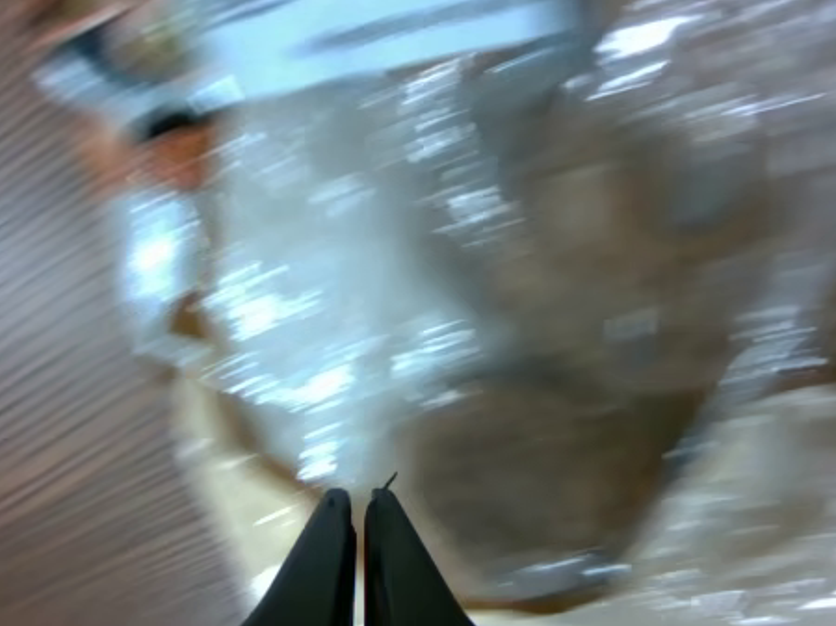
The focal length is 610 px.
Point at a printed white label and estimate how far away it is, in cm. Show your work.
Location: (313, 25)
Edge pixels: (205, 29), (565, 29)
Span in pixels = 565 - 205 = 360 px
Actual span ≈ 5.9 cm
Distance from the camera = focal length * actual span / span in pixels = 610 * 5.9 / 360 = 10.0 cm
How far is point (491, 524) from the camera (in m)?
0.127
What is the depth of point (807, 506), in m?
0.121
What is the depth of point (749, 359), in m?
0.112
